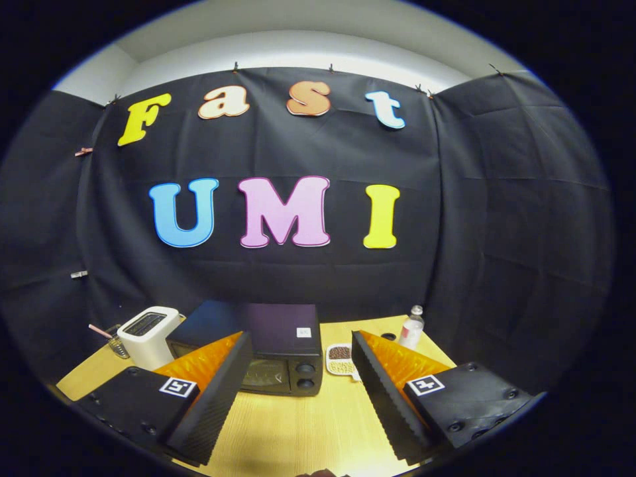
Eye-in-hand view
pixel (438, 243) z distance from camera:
106.2 centimeters.
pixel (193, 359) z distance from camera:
8.5 centimeters.
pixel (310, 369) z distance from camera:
34.9 centimeters.
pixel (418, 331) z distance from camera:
51.1 centimeters.
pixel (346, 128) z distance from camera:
89.1 centimeters.
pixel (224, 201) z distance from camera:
82.7 centimeters.
